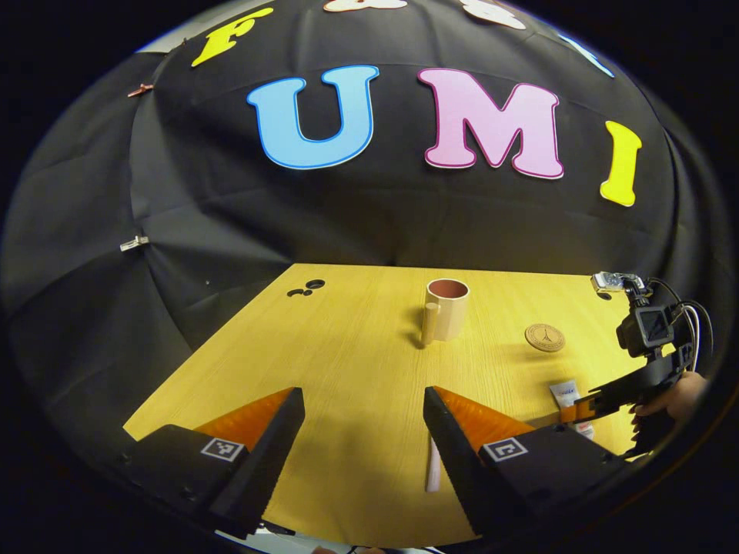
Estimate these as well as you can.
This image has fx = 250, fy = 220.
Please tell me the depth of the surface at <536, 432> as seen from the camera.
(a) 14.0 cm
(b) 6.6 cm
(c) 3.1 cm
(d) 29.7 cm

b

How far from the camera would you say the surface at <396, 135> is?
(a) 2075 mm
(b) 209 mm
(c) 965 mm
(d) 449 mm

d

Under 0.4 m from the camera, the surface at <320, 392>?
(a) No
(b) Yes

b

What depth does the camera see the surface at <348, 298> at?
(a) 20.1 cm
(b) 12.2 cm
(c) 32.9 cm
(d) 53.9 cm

d

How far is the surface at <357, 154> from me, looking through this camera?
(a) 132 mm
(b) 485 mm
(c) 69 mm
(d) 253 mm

b

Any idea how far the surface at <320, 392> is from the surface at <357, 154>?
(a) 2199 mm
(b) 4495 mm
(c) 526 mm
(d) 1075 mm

c

